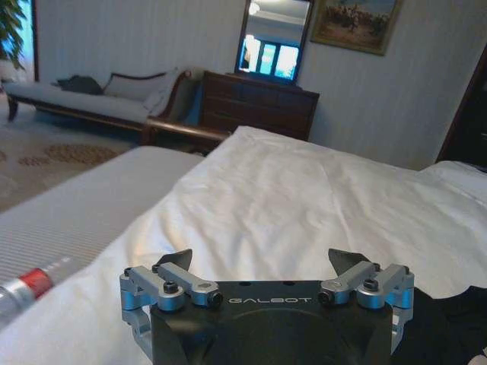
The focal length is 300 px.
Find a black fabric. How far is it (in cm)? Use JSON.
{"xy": [78, 84], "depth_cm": 318.7}
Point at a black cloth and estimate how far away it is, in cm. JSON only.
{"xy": [435, 323], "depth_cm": 34.9}
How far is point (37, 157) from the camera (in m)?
2.284
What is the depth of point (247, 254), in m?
0.487
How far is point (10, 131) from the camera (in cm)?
271.5
